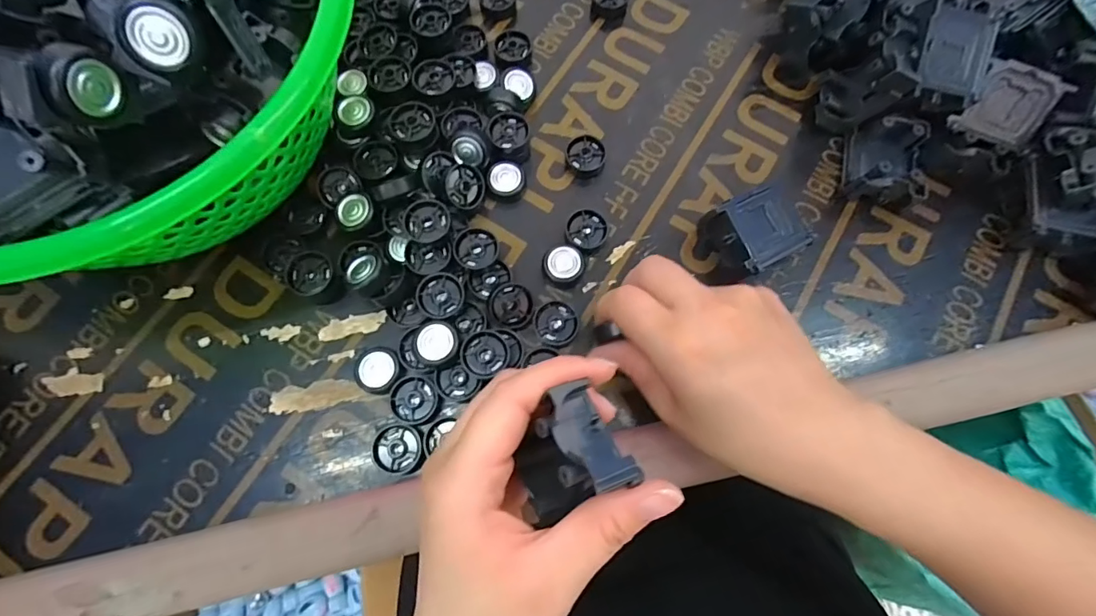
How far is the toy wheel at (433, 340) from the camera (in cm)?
25.4
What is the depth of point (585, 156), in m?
0.29
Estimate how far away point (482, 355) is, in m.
0.25
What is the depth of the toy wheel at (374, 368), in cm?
25.8
